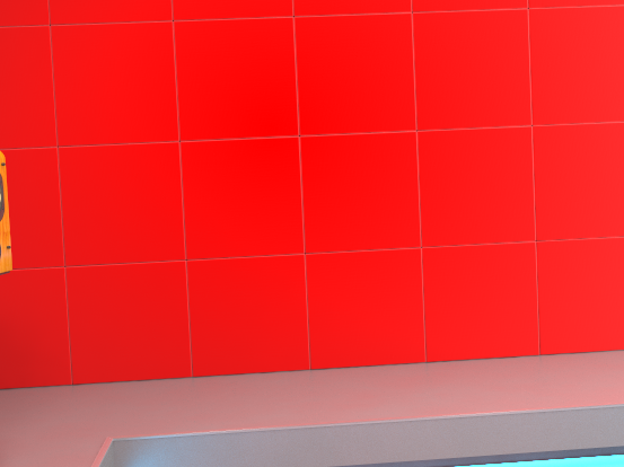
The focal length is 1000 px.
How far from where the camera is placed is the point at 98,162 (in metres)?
4.19

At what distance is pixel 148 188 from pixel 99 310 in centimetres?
55

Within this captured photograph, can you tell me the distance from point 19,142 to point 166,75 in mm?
662

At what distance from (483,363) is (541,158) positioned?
913 millimetres

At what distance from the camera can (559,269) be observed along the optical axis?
4311 mm

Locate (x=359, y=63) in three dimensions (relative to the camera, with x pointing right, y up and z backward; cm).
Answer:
(20, 72, -418)

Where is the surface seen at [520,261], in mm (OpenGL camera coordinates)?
(902, -119, -4300)

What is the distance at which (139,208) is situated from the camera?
4211 millimetres

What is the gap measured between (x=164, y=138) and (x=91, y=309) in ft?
2.56

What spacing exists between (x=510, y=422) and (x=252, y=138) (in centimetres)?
158

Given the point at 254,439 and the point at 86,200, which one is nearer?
the point at 254,439

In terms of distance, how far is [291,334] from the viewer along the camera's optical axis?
4294 mm

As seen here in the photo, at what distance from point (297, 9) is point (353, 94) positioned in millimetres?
424

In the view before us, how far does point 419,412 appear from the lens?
3.60m

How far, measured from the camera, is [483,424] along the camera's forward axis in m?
3.54

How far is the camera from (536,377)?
13.1 ft

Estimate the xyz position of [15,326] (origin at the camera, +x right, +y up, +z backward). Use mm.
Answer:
(-1232, -384, -4242)

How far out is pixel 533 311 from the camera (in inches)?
170

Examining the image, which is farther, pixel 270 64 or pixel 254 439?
pixel 270 64

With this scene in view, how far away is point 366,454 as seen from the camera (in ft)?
11.6

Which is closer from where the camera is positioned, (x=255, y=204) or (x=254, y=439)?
(x=254, y=439)
